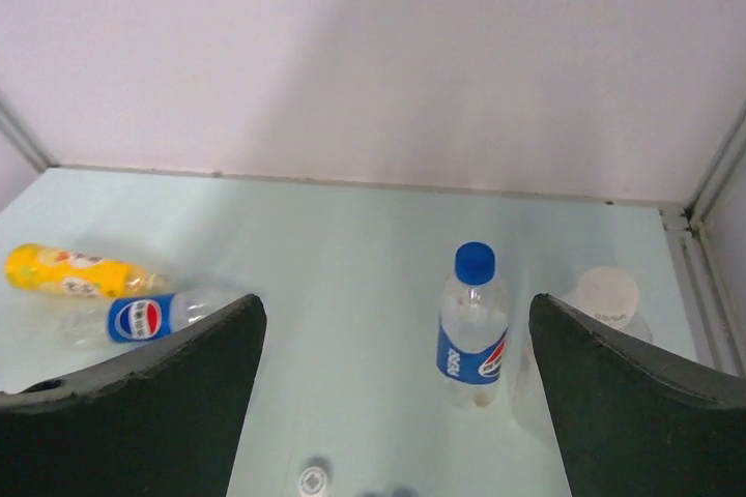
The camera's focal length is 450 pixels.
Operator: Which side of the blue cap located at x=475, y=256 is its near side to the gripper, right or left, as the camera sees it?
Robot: left
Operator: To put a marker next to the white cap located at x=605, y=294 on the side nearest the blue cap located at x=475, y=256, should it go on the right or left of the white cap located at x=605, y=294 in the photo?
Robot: left
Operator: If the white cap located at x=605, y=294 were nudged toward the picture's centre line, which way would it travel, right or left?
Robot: left
